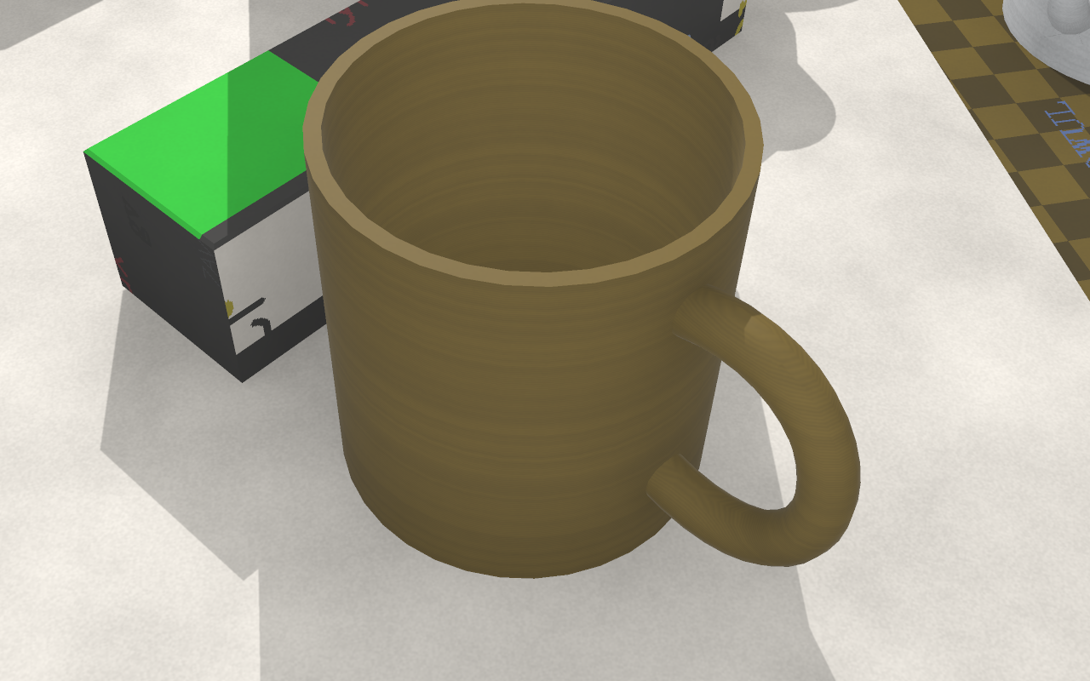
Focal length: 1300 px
[request] From the camera, how far is the surface at (328, 609)? Use a full sentence.
[reply] From where the picture was taken, the surface at (328, 609) is about 9.7 inches away.
[request] does the mug at (556, 364) sit closer to the lens than the surface at (402, 104) does
Reply YES or NO.
[reply] YES
[request] Calculate the distance from the surface at (328, 609) to the mug at (556, 364). Use a full sentence.
[reply] From the surface at (328, 609) to the mug at (556, 364) it is 3.0 inches.
